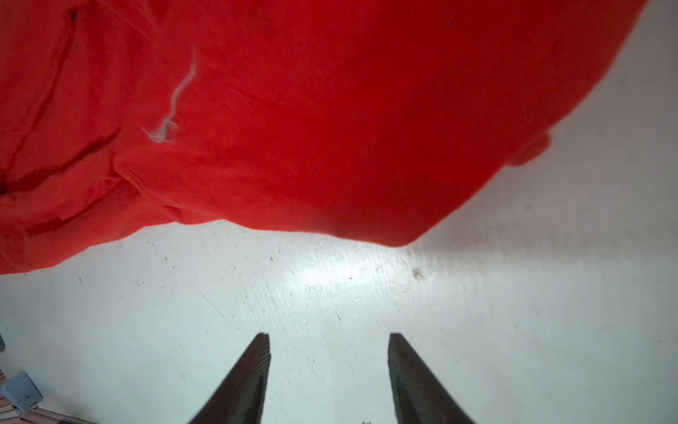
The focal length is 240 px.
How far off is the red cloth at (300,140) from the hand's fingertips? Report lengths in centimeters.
about 8.1 cm
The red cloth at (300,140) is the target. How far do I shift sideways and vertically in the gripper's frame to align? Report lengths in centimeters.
left by 1.1 cm, up by 6.6 cm
